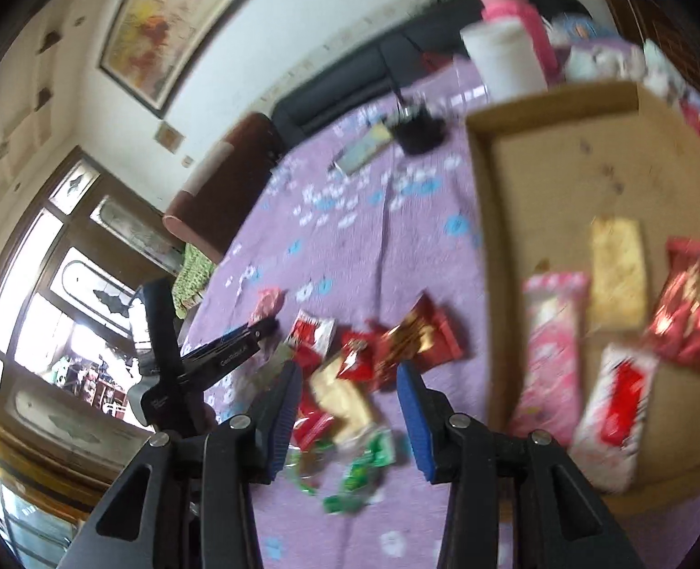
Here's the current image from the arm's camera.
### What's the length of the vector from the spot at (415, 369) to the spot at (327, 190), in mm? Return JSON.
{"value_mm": 363}

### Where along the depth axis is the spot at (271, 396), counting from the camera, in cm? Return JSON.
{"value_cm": 9.1}

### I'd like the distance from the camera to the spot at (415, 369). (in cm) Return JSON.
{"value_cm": 10.6}

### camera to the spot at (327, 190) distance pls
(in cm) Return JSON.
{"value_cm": 41.6}

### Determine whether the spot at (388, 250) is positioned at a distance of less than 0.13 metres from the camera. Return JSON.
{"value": false}

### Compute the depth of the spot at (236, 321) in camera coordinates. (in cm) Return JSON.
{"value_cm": 37.5}

